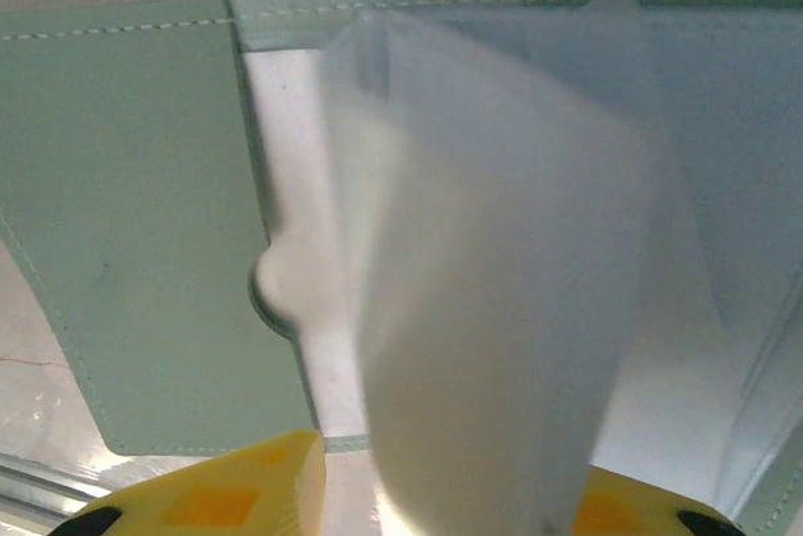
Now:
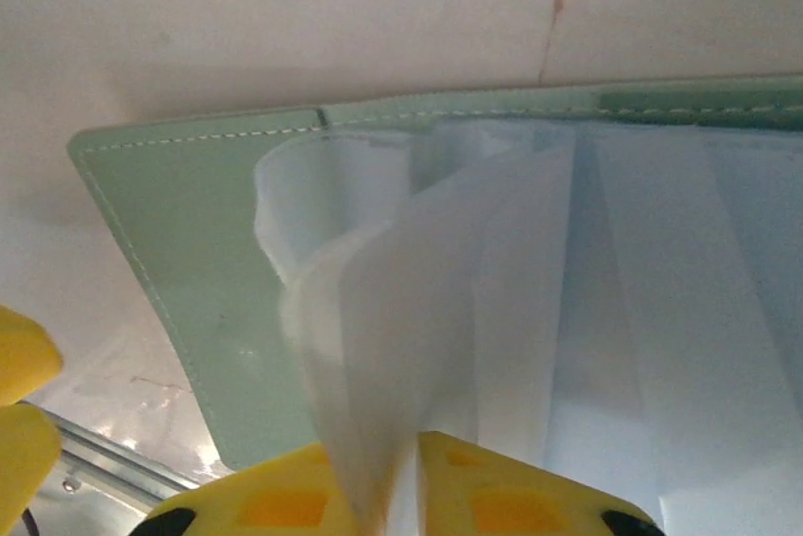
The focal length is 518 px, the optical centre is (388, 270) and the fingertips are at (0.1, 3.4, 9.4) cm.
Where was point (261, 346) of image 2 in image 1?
[155, 298]
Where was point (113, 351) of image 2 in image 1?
out of view
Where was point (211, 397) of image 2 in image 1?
[92, 369]
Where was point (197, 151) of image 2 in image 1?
[75, 49]
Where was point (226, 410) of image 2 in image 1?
[111, 384]
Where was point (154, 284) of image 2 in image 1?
[13, 229]
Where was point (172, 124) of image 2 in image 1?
[45, 12]
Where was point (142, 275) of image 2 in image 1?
out of view
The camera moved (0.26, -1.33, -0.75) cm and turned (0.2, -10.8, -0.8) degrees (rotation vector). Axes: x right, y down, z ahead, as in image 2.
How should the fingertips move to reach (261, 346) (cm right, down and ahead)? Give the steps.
Match in image 1: (155, 298)
Lens distortion: small
With the camera's turn undone = (155, 298) rotated by (-0.2, 10.8, 0.8) degrees = (264, 296)
Shift in y = 296 − 346 = -50 px
Pixels from centre = 296 − 270 = 26 px
Depth = (focal length × move down − pixels from centre × move ahead) / shift = (518 × (-1.33) − 26 × (-0.75)) / (-50) = (-688.94 − (-19.5)) / (-50) = -669.44 / (-50) = 13.4 cm
Right of the camera = (x − centre x) × depth / focal length = (261 − 388) × 13.4 / 518 = -3.3 cm
Down from the camera = (y − centre y) × depth / focal length = (346 − 270) × 13.4 / 518 = 2.0 cm
From the fingertips = (right, down, depth) − fingertips = (-3.3, 2.0, 13.4) − (0.1, 3.4, 9.4) = (-3.4, -1.4, 4.0) cm
If I closed now, would that point be between the fingertips? no
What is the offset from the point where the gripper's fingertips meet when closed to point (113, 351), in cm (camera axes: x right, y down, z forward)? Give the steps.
Match in image 1: out of view, so can't triangulate
Estimated depth ≈ 19.7 cm
Right of the camera = (x − centre x) × depth / focal length = (113 − 388) × 19.7 / 518 = -10.5 cm
Down from the camera = (y − centre y) × depth / focal length = (351 − 270) × 19.7 / 518 = 3.1 cm
From the fingertips = (right, down, depth) − fingertips = (-10.5, 3.1, 19.7) − (0.1, 3.4, 9.4) = (-10.6, -0.3, 10.3) cm
If I closed now, would that point be between the fingertips? no
